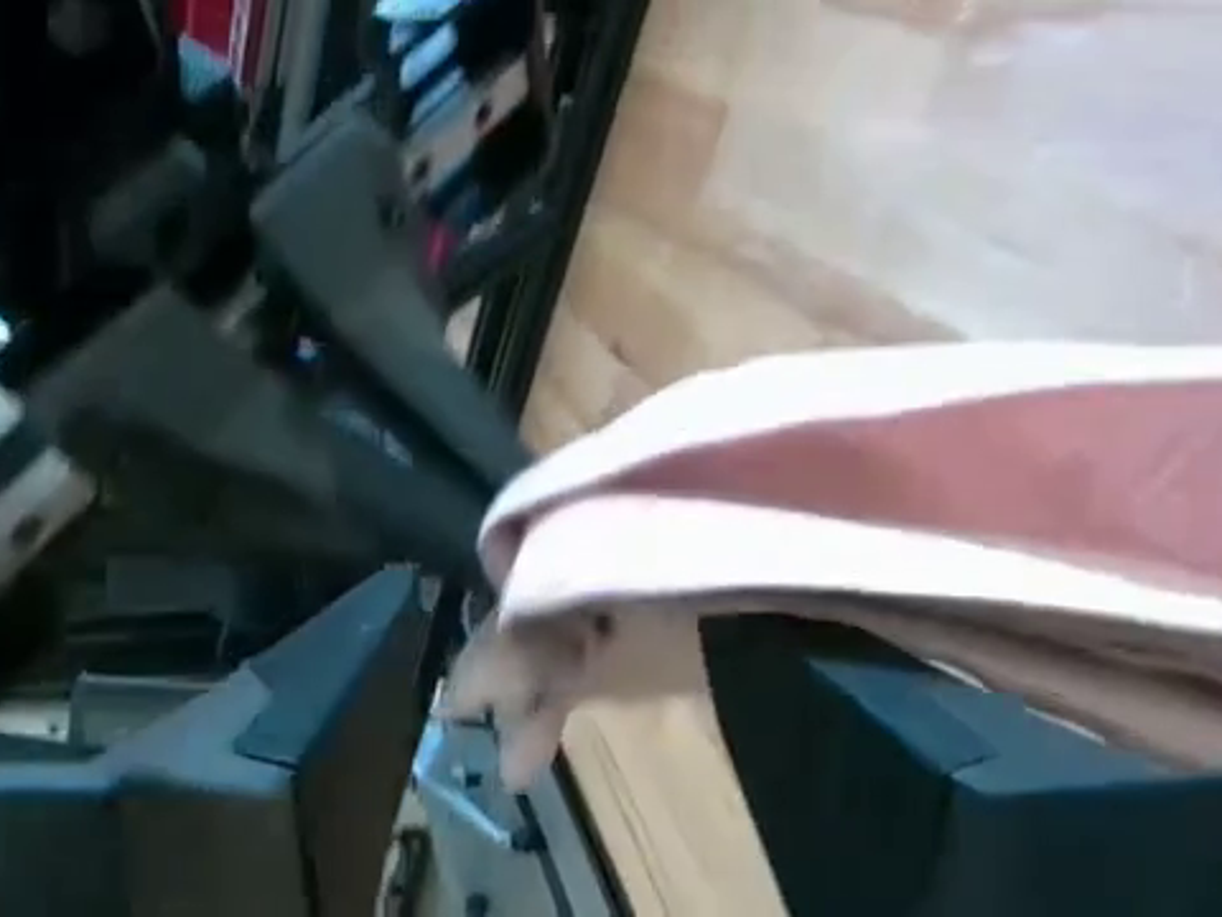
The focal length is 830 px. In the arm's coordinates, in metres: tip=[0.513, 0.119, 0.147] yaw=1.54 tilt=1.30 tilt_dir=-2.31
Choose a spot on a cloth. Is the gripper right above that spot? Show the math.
Cloth: at (1045, 492)
Where the gripper would land: (572, 599)
Error right in the image ~ 0.041 m
Error up in the image ~ 0.007 m
Image right, in the arm's axes = (cos(yaw), sin(yaw)) = (cos(1.54), sin(1.54)) = (0.031, 1.000)
Image up, in the arm's axes = (-sin(yaw), cos(yaw)) = (-1.000, 0.031)
Move = error right * image right + error up * image up = 0.041 * (0.031, 1.000) + 0.007 * (-1.000, 0.031) = (-0.006, 0.041) m
New position = tip + move = (0.513, 0.119) + (-0.006, 0.041) = (0.507, 0.160) m
Distance to move = sqrt((-0.006)**2 + 0.041**2) = 0.041 m
Lined up (within 0.02 m)? 0.041 >= 0.02, so no
